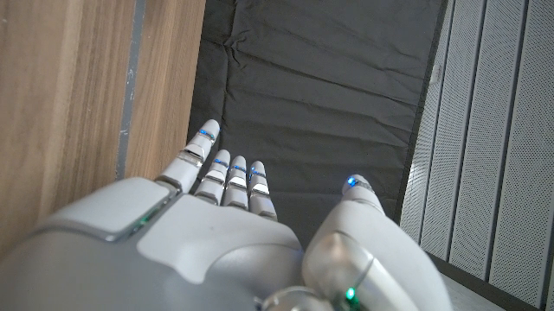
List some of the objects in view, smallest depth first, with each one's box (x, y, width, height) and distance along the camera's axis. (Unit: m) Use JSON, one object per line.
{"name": "brown wooden panel", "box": [126, 0, 79, 178], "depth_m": 0.304}
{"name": "black fabric sheet", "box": [189, 0, 253, 246], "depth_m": 0.676}
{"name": "perforated metal panel", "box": [449, 0, 76, 280], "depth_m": 1.122}
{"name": "perforated metal panel", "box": [421, 1, 63, 259], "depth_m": 1.313}
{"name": "perforated metal panel", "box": [400, 0, 54, 243], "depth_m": 1.516}

